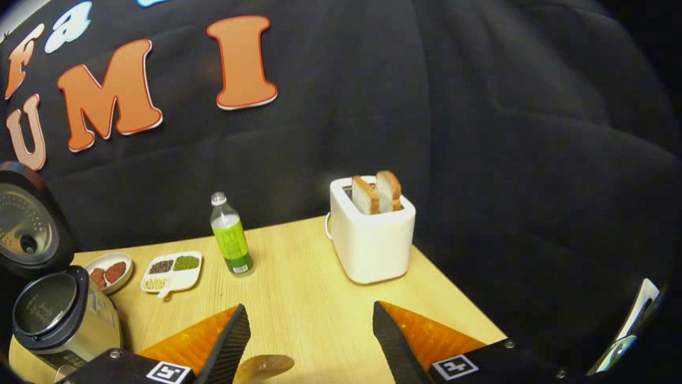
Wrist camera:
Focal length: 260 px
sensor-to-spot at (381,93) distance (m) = 0.725
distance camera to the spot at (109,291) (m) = 0.391
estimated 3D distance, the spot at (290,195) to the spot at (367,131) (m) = 0.324
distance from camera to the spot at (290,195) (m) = 0.768
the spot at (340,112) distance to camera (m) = 0.711
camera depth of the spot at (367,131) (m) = 0.761
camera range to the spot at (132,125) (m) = 0.520
